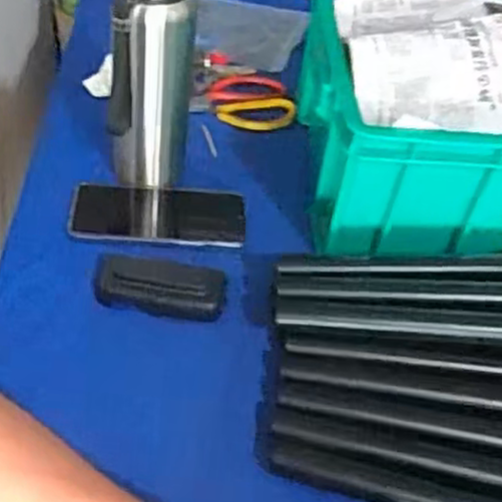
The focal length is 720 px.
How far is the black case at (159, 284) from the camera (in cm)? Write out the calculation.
Edge pixels: (93, 277), (226, 295)
Physical span ≈ 11.4 cm
Apparent span = √((226 - 93)² + (295 - 277)²) = 134 px
Depth = focal length · physical span / apparent span = 720 · 11.4 / 134 = 61.3 cm
